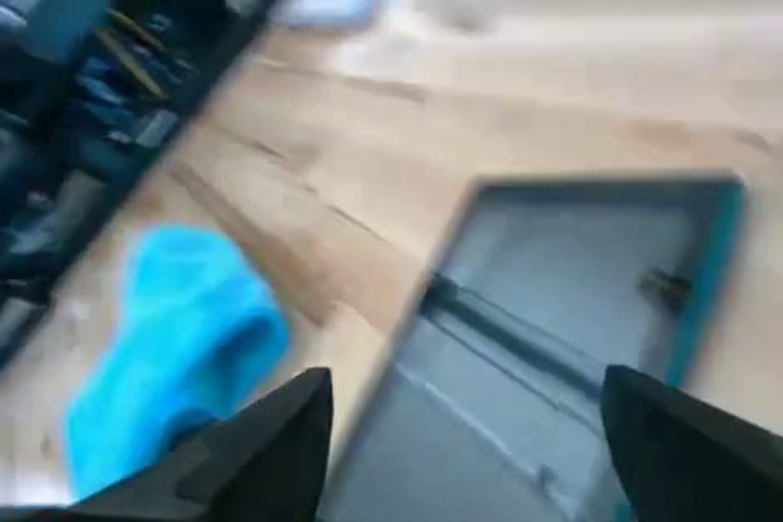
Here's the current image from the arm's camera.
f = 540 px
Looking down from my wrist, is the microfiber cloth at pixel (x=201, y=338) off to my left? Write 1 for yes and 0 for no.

1

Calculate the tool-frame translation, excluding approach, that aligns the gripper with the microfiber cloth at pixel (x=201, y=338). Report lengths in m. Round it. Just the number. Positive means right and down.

-0.13, 0.06

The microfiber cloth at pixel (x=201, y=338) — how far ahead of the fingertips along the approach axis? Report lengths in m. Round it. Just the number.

0.16

